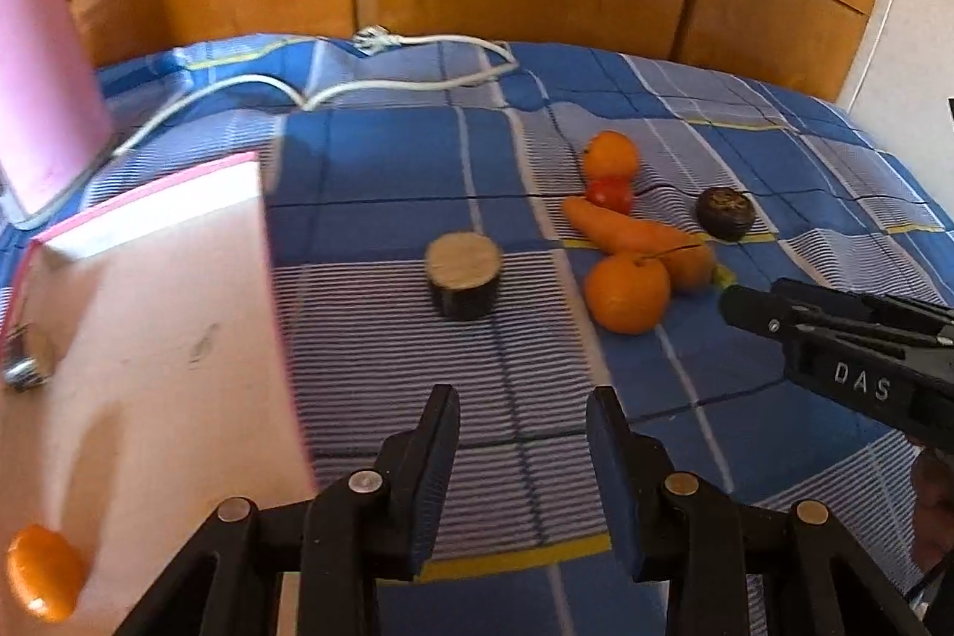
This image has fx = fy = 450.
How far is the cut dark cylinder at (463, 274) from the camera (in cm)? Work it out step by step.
Physical size ≈ 4.0 cm
Edges: (463, 232), (463, 320)
Apparent size = 320 - 232 = 88 px
Distance from the camera = focal length × physical size / apparent size = 450 × 4.0 / 88 = 20.5 cm
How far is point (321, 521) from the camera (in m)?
0.06
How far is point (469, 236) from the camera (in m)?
0.20
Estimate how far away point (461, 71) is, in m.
0.37
